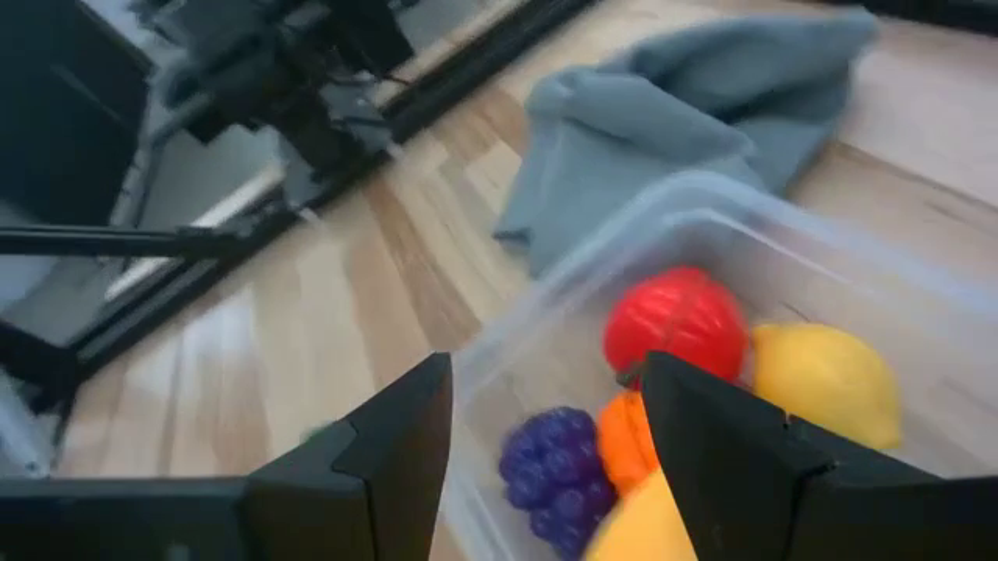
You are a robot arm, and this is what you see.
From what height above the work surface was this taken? approx. 234 mm
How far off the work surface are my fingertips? approx. 142 mm
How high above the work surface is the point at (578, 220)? approx. 48 mm
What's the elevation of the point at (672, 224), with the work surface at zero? approx. 57 mm
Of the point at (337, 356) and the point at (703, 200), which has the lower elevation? the point at (337, 356)
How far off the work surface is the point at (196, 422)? approx. 0 mm
